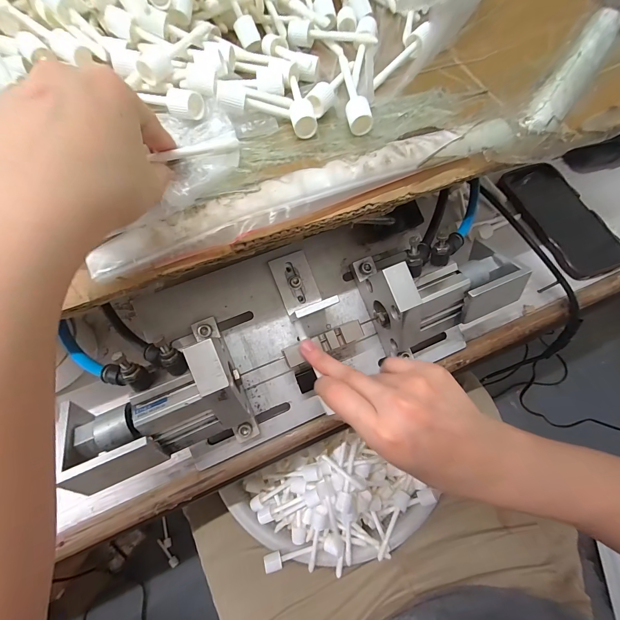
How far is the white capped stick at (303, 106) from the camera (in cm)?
24.2
